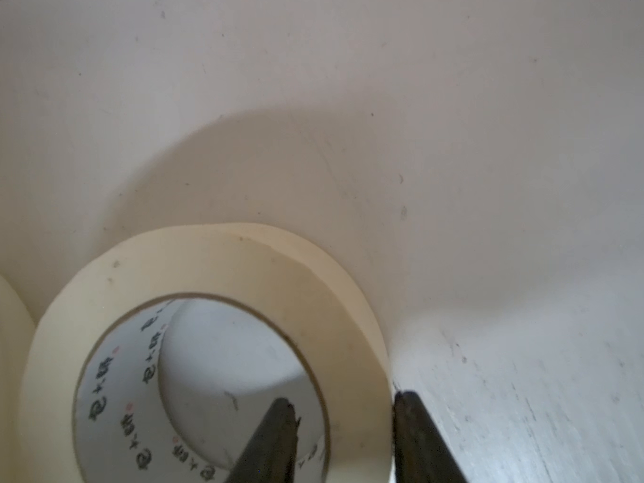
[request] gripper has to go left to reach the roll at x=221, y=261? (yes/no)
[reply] yes
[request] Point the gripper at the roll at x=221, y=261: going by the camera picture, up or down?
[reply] up
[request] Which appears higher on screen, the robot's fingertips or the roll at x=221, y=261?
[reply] the roll at x=221, y=261
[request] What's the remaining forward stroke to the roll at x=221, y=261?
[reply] around 0.012 m
